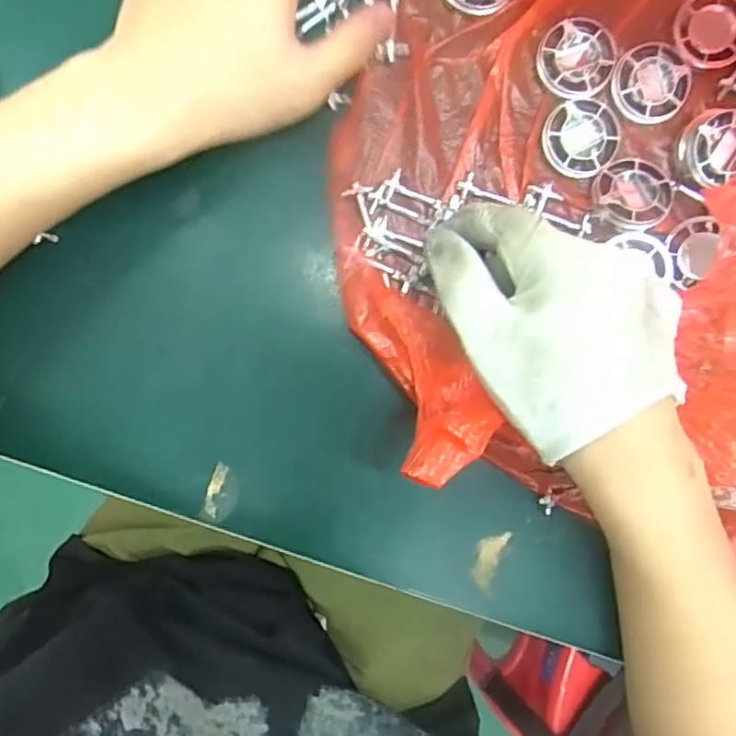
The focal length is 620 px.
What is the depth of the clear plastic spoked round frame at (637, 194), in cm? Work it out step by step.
Opposite edges: (591, 193), (673, 193)
True size ≈ 4.1 cm
Size in pixels = 673 − 591 = 82 px
Distance from the camera = focal length × true size / size in pixels = 620 × 4.1 / 82 = 31.0 cm
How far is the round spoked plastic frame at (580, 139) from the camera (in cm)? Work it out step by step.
Opposite edges: (580, 99), (580, 180)
True size ≈ 4.1 cm
Size in pixels = 180 − 99 = 81 px
Distance from the camera = focal length × true size / size in pixels = 620 × 4.1 / 81 = 31.4 cm
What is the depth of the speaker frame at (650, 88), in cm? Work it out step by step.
Opposite edges: (650, 42), (650, 125)
True size ≈ 4.2 cm
Size in pixels = 125 − 42 = 83 px
Distance from the camera = focal length × true size / size in pixels = 620 × 4.2 / 83 = 31.4 cm
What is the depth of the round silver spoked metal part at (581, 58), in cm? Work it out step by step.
Opposite edges: (575, 17), (575, 99)
True size ≈ 4.2 cm
Size in pixels = 99 − 17 = 82 px
Distance from the camera = focal length × true size / size in pixels = 620 × 4.2 / 82 = 31.8 cm
